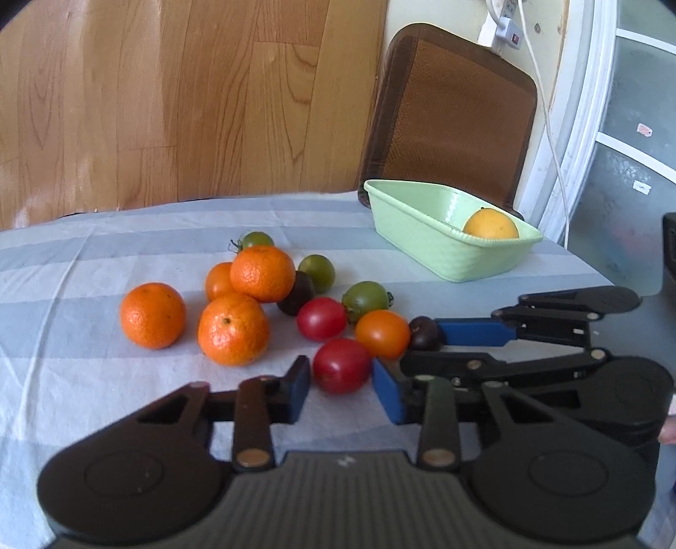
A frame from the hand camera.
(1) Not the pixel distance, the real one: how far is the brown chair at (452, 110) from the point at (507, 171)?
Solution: 8.4 inches.
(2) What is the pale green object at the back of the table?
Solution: It is a plastic basket with a yellow-orange fruit in it.
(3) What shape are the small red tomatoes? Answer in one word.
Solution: Round
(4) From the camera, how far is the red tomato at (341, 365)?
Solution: 5.8 inches.
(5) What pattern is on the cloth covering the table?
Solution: Wide blue-grey and white stripes
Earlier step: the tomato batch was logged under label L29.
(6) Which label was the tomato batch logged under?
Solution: The tomato batch was logged under label L29.
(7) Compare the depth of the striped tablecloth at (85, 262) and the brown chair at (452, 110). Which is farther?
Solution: The brown chair.
